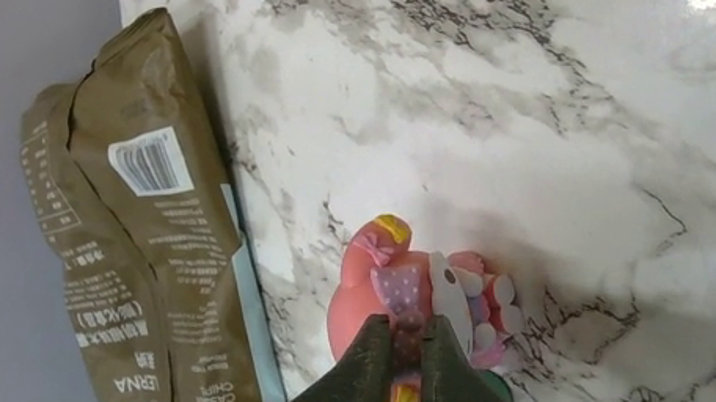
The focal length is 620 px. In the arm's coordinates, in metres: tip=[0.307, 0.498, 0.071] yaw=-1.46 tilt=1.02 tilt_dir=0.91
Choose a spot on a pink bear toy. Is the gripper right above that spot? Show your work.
Pink bear toy: pixel (357, 299)
Going straight down, the gripper lands at: (547, 289)
Gap right in the picture ≈ -0.019 m
Gap up in the picture ≈ 0.004 m
Picture right, in the arm's axes = (cos(yaw), sin(yaw)) = (cos(-1.46), sin(-1.46)) = (0.111, -0.994)
Picture up, in the arm's axes = (-sin(yaw), cos(yaw)) = (0.994, 0.111)
Move = gap right × picture right + gap up × picture up = -0.019 × (0.111, -0.994) + 0.004 × (0.994, 0.111) = (0.002, 0.019) m
Goal = tip + move = (0.307, 0.498) + (0.002, 0.019) = (0.309, 0.517) m
Distance to move = √(0.002² + 0.019²) = 0.019 m
Lined up (within 0.02 m)? 0.019 < 0.02, so yes
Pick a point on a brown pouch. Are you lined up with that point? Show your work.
Brown pouch: pixel (120, 278)
Going straight down, the gripper lands at: (547, 289)
Gap right in the picture ≈ -0.293 m
Gap up in the picture ≈ -0.049 m
Picture right, in the arm's axes = (cos(yaw), sin(yaw)) = (cos(-1.46), sin(-1.46)) = (0.111, -0.994)
Picture up, in the arm's axes = (-sin(yaw), cos(yaw)) = (0.994, 0.111)
Move = gap right × picture right + gap up × picture up = -0.293 × (0.111, -0.994) + (-0.049) × (0.994, 0.111) = (-0.081, 0.286) m
Goal = tip + move = (0.307, 0.498) + (-0.081, 0.286) = (0.226, 0.784) m
Distance to move = √((-0.081)² + 0.286²) = 0.297 m
Lined up (within 0.02 m)? 0.297 ≥ 0.02, so no
